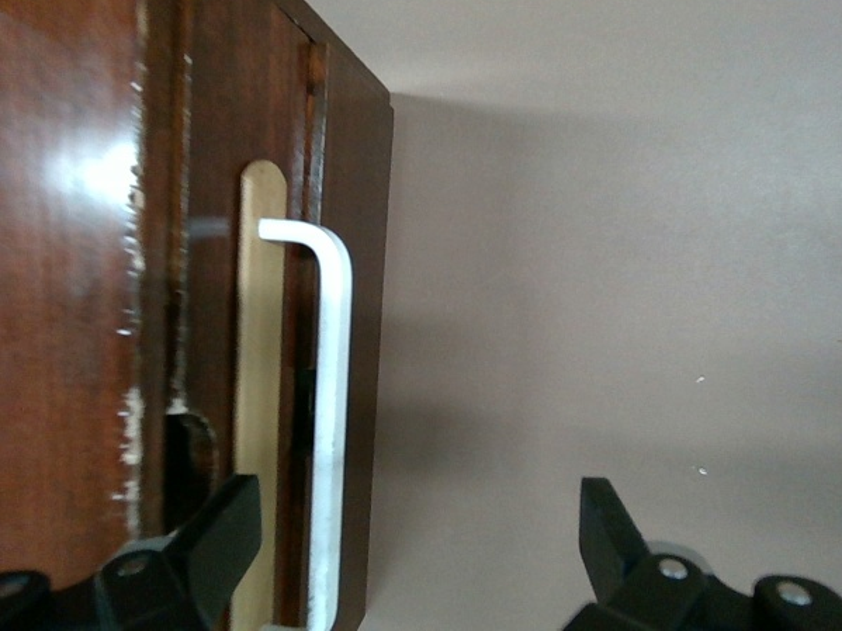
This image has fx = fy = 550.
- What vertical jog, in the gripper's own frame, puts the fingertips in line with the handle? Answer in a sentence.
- In the gripper's own frame, the handle's up/down displacement from the approach line is 6.9 centimetres up.
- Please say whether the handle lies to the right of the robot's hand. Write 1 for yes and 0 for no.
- 0
